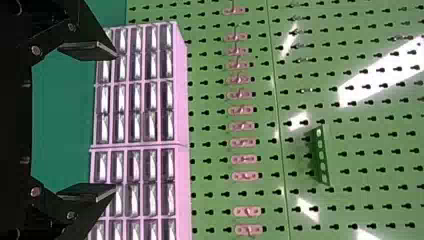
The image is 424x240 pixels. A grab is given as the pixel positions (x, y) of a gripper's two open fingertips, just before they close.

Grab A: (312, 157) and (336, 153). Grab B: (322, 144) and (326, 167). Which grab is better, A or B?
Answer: A

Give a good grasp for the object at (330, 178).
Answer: [[311, 152], [338, 160]]

